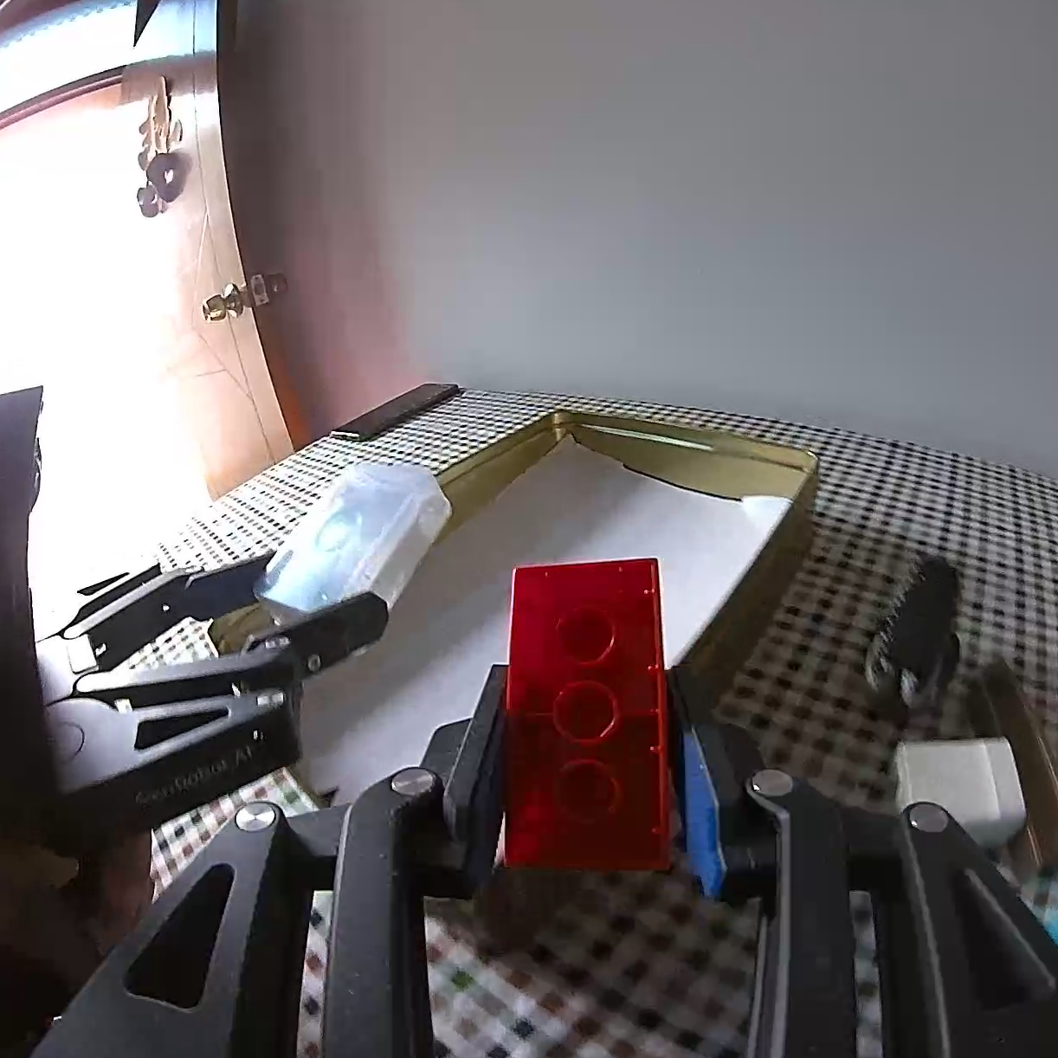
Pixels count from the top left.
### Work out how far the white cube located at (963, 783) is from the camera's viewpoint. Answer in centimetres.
12.9

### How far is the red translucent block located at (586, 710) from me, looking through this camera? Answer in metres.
0.092

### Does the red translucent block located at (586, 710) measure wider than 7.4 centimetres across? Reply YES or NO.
NO

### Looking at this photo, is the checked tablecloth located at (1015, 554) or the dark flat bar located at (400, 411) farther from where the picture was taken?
dark flat bar

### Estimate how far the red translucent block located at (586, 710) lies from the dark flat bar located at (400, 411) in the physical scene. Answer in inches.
21.6

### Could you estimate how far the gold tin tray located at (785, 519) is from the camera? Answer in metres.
0.220

